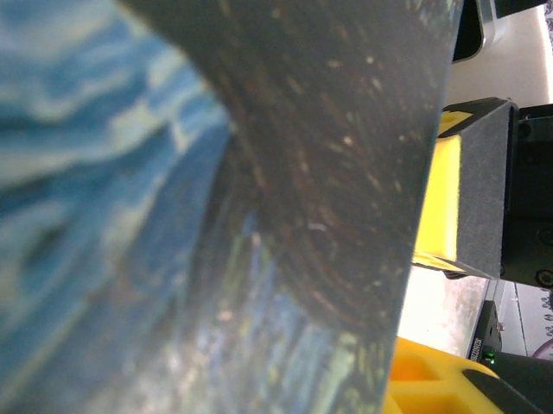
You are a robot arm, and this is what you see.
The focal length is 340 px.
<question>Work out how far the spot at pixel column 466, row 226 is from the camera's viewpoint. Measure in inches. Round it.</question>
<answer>about 4 in</answer>
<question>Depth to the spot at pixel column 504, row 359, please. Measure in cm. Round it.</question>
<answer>about 34 cm</answer>
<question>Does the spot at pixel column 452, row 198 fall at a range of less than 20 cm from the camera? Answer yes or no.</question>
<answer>yes</answer>
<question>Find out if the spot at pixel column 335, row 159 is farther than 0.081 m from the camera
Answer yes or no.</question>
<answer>no</answer>
